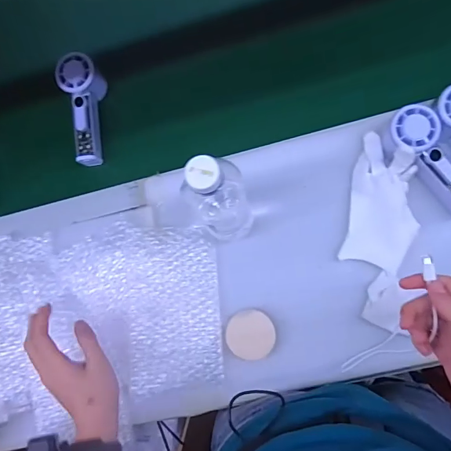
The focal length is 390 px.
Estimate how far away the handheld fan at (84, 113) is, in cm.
56.6
